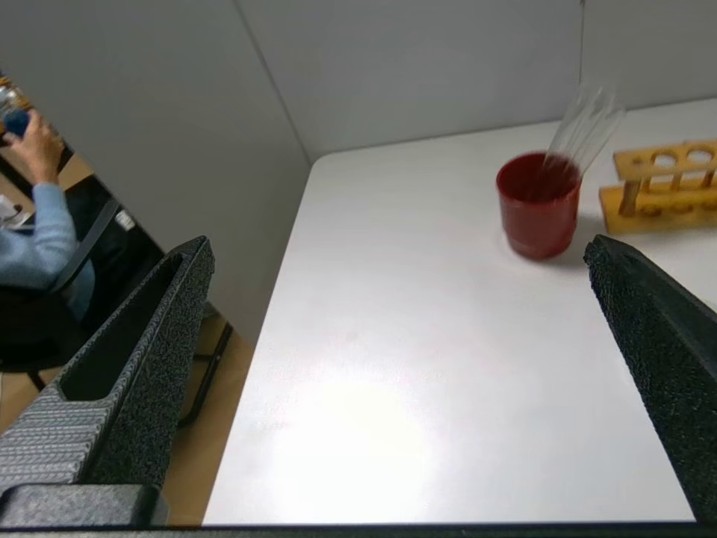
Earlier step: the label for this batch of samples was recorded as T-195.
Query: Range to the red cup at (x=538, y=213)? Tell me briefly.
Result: Somewhere near 45.6 centimeters.
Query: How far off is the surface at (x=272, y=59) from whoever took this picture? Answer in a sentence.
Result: It's roughly 65.9 centimeters from the lens.
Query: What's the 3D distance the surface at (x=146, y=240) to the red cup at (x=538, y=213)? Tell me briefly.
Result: roughly 108.6 centimeters
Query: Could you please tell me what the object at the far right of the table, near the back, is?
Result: It is a yellowish wooden rack with round holes in it.
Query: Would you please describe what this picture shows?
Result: A white table with a red cup holding thin clear tubes and a wooden rack stands against a grey partition, with the dark gripper jaws in front and a seated person partly visible on the left.
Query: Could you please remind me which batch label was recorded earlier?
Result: The recorded batch label was T-195.
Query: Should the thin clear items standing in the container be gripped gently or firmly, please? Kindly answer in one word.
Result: Gently
